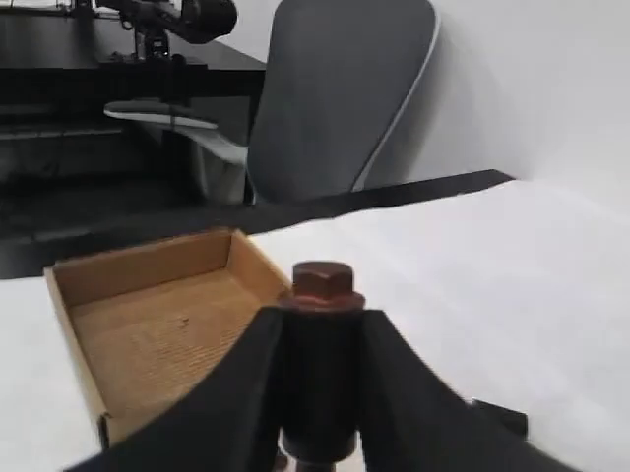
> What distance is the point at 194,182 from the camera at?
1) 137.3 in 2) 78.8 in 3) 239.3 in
2
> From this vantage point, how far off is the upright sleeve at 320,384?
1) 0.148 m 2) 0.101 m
2
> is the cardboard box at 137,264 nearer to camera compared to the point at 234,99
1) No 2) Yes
2
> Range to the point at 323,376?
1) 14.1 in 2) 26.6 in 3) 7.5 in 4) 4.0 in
4
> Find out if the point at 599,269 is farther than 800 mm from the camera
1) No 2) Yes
1
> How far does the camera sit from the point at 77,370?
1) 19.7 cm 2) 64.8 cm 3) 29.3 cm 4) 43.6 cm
3
